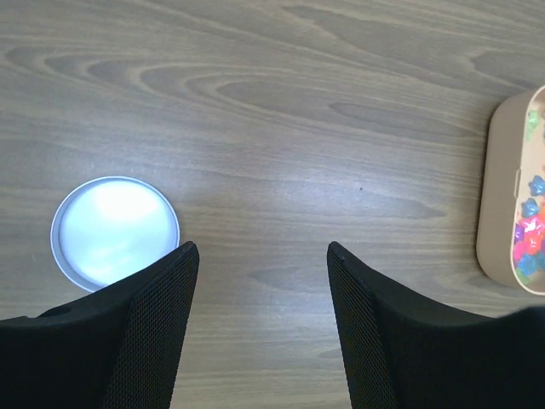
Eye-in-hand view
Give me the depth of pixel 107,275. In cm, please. approx. 24.1 centimetres
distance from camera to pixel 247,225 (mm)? approx. 270 millimetres
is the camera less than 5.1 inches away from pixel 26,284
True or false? false
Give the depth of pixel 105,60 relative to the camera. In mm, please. approx. 241 millimetres
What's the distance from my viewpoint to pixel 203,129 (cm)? approx. 25.9 centimetres
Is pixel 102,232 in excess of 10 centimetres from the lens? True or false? true
